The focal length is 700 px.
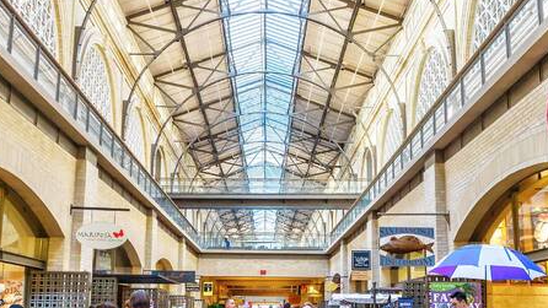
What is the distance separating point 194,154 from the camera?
41770 mm

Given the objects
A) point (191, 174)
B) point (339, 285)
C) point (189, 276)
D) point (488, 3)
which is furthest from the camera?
point (191, 174)

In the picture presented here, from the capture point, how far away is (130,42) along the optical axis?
23.7 metres

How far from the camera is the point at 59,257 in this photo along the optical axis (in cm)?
1532

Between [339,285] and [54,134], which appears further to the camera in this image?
[339,285]

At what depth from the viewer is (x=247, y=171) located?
4847 centimetres

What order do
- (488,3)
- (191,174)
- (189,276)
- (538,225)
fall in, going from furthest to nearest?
(191,174), (189,276), (488,3), (538,225)

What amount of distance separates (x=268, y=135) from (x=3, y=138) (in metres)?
30.6

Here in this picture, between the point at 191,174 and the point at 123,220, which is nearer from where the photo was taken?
the point at 123,220

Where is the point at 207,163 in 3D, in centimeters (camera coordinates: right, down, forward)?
(-429, 63, 4473)

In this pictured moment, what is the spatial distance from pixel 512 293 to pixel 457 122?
3.96m

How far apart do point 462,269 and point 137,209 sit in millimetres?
15287

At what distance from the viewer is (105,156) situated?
18128 millimetres

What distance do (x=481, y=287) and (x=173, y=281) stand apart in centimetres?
952

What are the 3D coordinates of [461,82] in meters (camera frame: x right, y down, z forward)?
(3.90, -1.48, 14.65)

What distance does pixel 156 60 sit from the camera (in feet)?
87.8

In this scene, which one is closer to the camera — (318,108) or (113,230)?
(113,230)

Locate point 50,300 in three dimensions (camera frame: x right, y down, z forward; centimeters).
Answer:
(-470, 308, 1462)

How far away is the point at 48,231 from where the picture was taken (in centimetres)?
1520

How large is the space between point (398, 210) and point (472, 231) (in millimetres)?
6337

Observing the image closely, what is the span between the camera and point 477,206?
1434 centimetres

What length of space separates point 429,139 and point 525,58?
6242mm

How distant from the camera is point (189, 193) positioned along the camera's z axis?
33.0m
